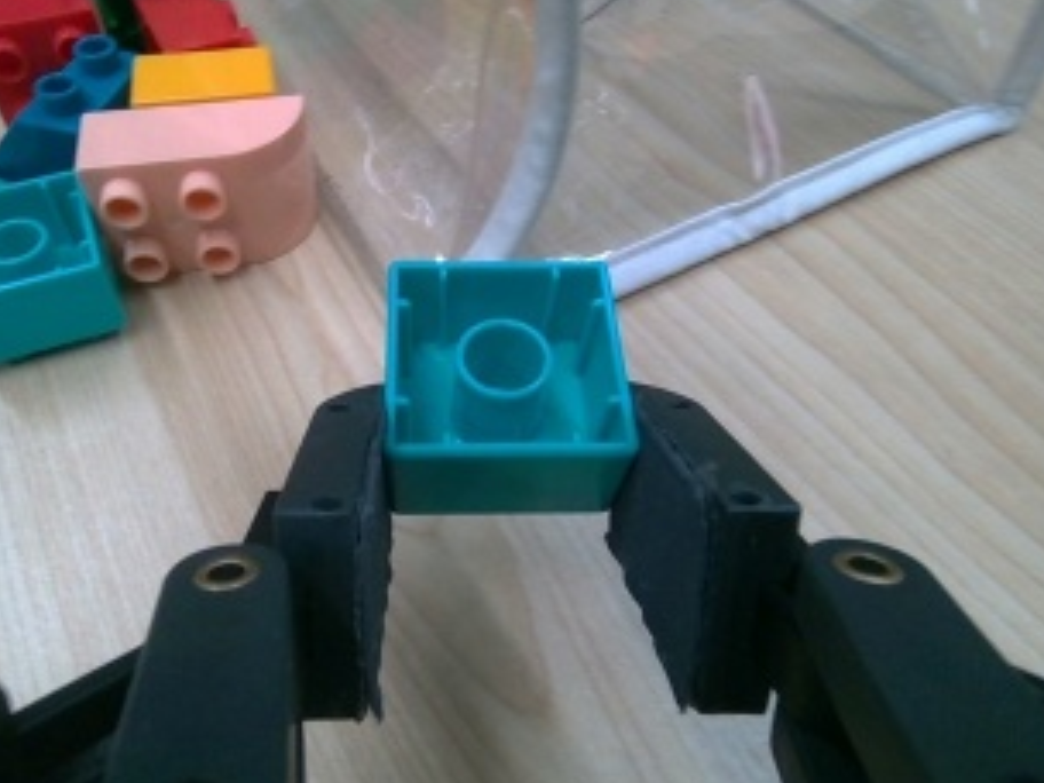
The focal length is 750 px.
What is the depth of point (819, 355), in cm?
16.9
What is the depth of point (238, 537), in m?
0.140
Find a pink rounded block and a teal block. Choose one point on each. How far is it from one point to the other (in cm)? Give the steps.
Pink rounded block: at (197, 173), depth ≈ 15.4 cm
Teal block: at (509, 437), depth ≈ 9.8 cm
Gap in the image plane ≈ 7.9 cm
Depth gap = 15.4 - 9.8 = 5.6 cm
Straight-line distance = sqrt(gap in the image plane^2 + depth gap^2) = sqrt(7.9^2 + 5.6^2) = 9.7 cm
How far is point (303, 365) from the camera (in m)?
0.163
